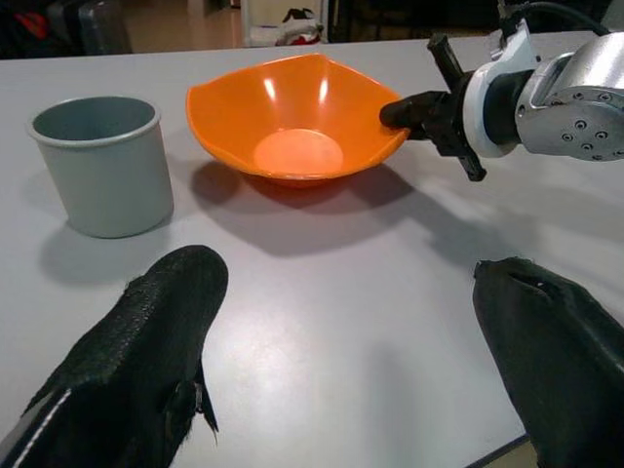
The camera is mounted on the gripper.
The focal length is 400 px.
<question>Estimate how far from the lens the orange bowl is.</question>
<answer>Close to 418 mm.</answer>
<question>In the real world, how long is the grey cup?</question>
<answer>Roughly 106 mm at its longest.</answer>
